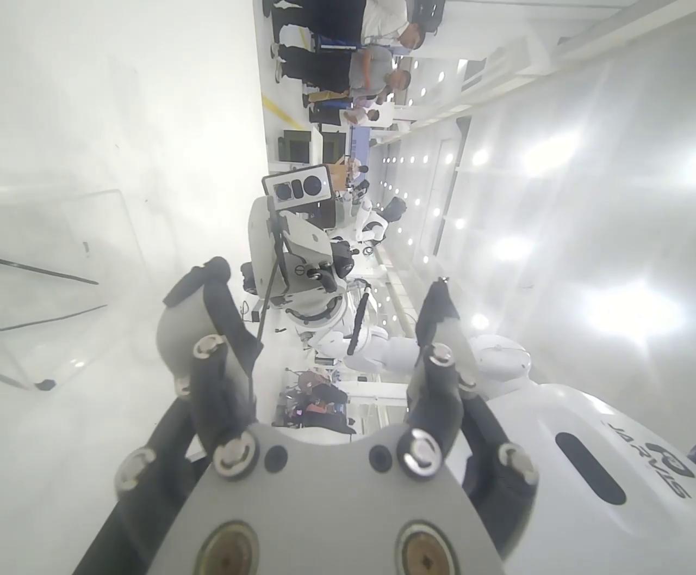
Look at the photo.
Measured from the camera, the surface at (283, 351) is 381.3 centimeters away.
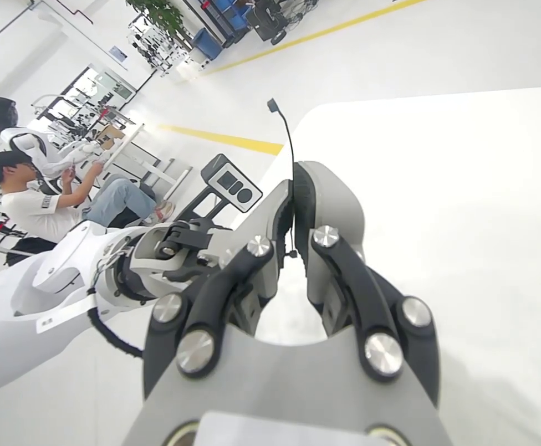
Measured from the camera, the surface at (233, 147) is 235.5 centimeters away.
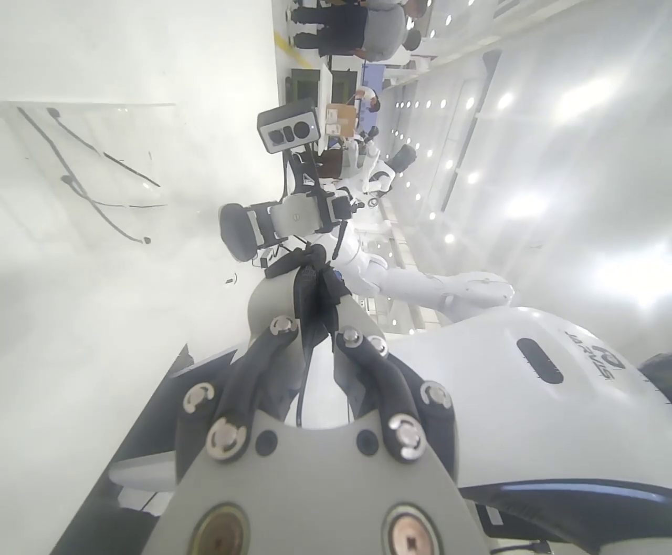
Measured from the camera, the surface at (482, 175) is 478.3 centimeters away.
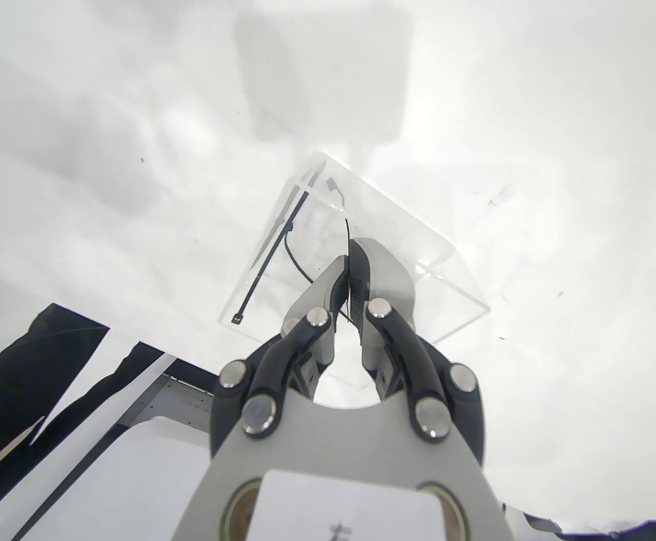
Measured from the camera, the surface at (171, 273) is 16.6 centimeters away.
